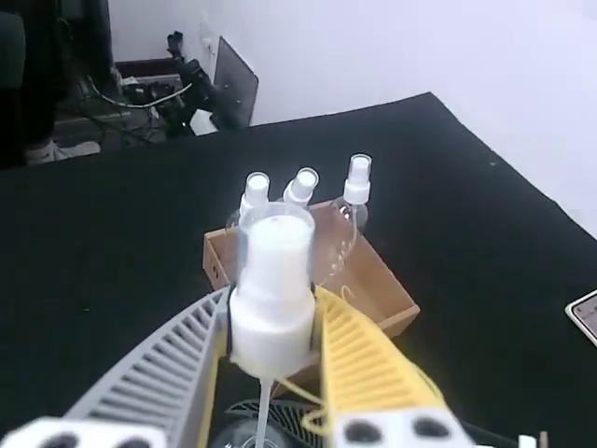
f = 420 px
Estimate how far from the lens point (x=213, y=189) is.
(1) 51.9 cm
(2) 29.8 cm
(1) 51.9 cm
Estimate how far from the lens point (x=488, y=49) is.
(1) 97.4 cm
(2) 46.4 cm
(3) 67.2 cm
(3) 67.2 cm
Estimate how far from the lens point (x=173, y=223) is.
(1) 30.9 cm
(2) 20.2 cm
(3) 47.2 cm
(3) 47.2 cm
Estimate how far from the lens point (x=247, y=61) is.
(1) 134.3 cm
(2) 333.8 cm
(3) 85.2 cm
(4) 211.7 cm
(1) 134.3 cm
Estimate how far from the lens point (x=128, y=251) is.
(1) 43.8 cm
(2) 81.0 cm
(1) 43.8 cm
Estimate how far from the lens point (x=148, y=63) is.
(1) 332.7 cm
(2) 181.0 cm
(2) 181.0 cm
